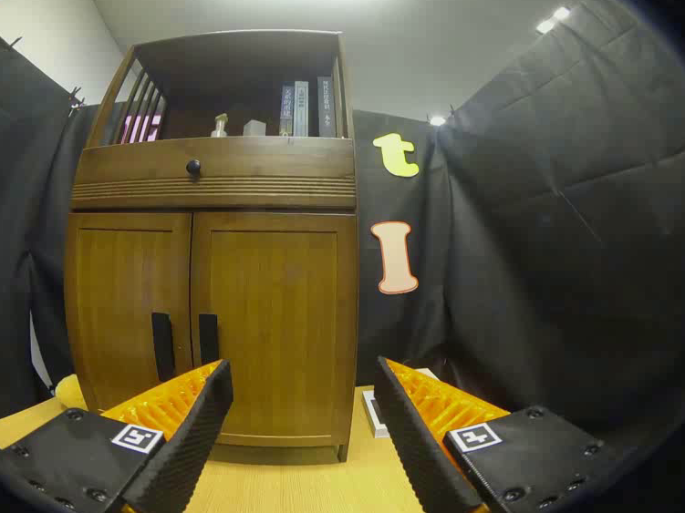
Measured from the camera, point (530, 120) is 27.9 inches away.
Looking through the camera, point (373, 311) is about 45.0 inches away.
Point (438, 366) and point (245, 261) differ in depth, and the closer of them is point (245, 261).
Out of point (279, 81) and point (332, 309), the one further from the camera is point (279, 81).
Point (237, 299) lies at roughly 17.4 inches from the camera.
